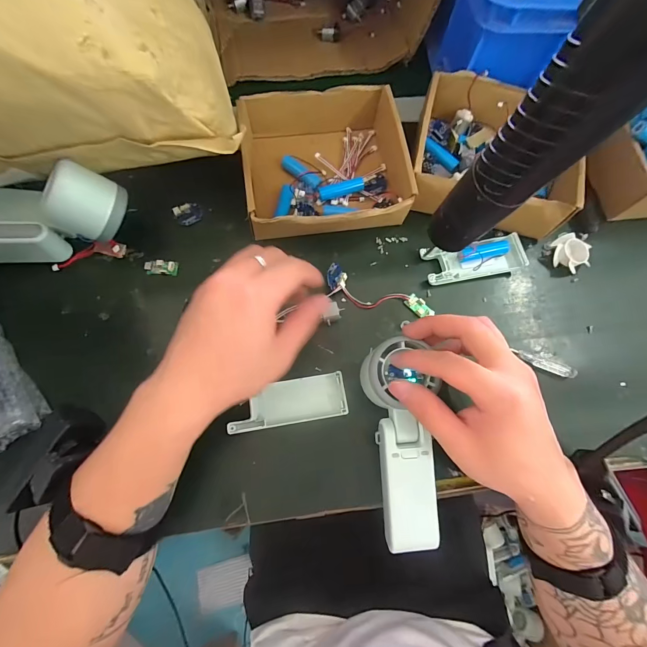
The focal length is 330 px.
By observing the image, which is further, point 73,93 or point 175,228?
point 175,228

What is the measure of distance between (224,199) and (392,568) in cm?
49.3

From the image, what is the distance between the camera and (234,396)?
0.717 ft

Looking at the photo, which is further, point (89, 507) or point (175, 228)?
point (175, 228)

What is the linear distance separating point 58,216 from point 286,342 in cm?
24.8

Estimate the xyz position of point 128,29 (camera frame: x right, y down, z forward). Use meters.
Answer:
(-0.134, -0.202, 0.226)

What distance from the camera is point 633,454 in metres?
0.302

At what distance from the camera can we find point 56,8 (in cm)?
20.3

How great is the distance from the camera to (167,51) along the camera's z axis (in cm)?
24.4

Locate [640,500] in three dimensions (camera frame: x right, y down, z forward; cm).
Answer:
(61.6, 34.5, 63.1)

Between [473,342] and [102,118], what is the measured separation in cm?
32.9

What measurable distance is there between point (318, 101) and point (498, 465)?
1.258 ft

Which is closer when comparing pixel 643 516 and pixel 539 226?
pixel 539 226

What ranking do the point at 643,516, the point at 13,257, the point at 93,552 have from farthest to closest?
the point at 643,516 > the point at 13,257 > the point at 93,552

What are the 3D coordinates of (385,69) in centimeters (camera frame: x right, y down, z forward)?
(8.3, -34.0, 44.1)

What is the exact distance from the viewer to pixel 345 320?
1.077 ft

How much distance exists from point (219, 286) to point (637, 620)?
37.9 centimetres

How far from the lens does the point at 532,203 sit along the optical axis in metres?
0.326

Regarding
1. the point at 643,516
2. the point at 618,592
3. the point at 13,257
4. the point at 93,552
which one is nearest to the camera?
the point at 93,552

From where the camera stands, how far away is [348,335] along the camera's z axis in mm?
324

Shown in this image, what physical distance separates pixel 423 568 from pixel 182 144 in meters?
0.536

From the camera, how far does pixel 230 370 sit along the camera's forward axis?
0.209 meters

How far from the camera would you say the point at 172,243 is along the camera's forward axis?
345 mm
